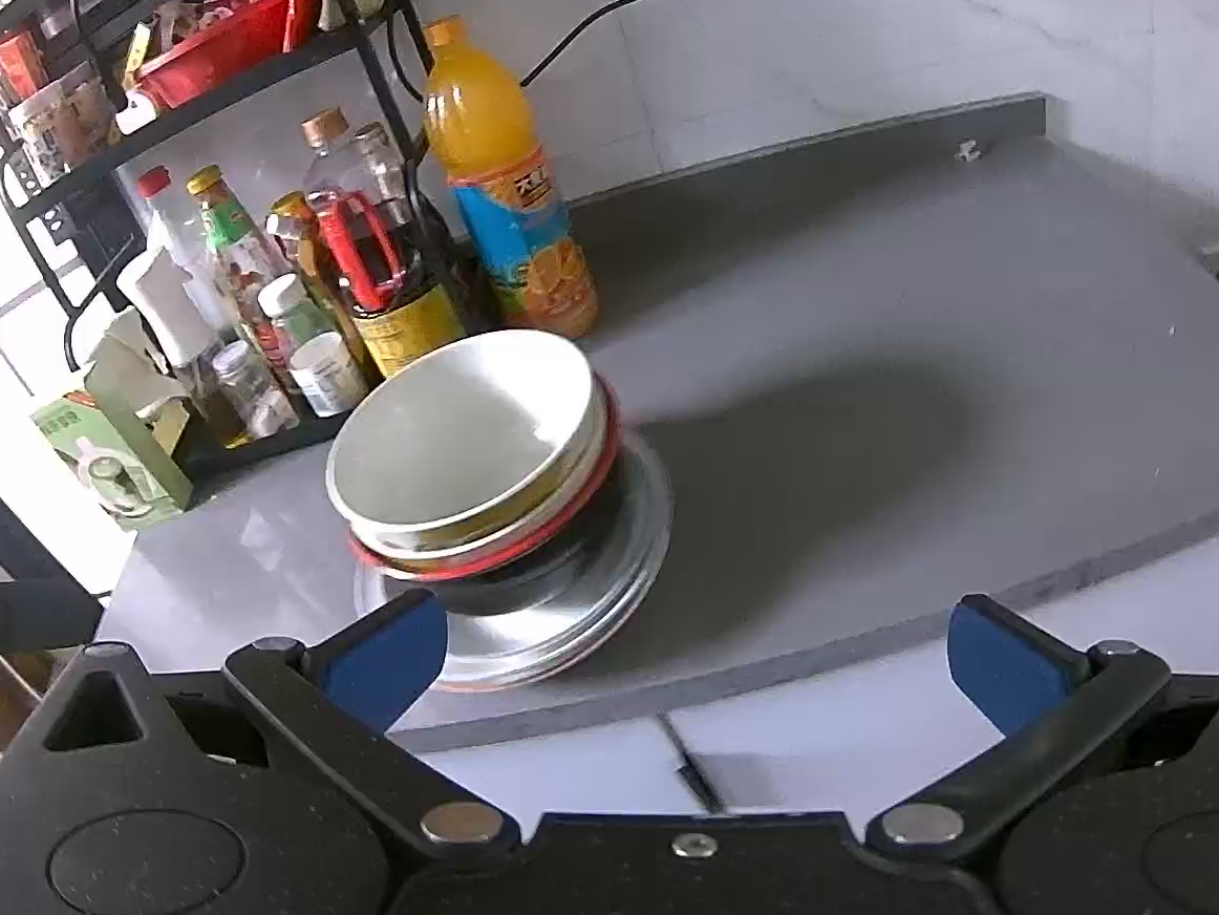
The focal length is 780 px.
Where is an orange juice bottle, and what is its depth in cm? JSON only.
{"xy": [483, 135], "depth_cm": 53.0}
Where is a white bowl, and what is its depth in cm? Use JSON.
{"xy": [483, 420], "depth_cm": 46.0}
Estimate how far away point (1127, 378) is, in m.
0.451
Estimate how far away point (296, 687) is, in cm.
7.5
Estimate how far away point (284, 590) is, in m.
0.500
